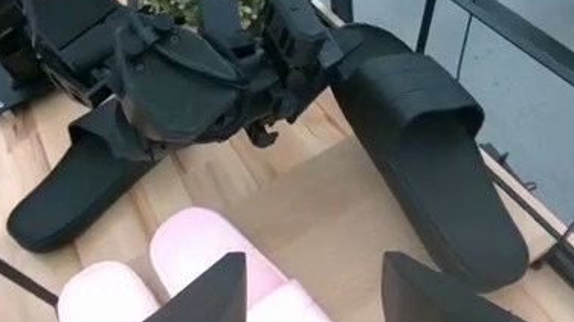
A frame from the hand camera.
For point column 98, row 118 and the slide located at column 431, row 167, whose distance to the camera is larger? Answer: point column 98, row 118
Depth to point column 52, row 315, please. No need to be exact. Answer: 49 centimetres
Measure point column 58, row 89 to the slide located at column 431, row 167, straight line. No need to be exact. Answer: 54 centimetres
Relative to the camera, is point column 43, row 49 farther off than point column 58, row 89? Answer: no
